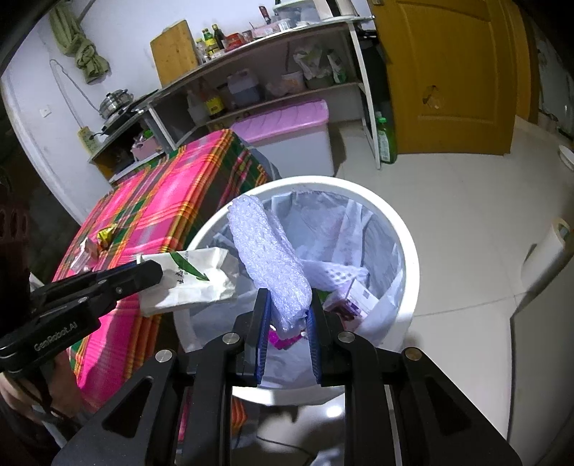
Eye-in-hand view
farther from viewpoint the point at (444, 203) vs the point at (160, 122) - the point at (160, 122)
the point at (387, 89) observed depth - 79.0 cm
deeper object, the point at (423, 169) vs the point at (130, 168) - the point at (130, 168)
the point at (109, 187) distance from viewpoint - 122.1 cm
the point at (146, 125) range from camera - 93.1 cm
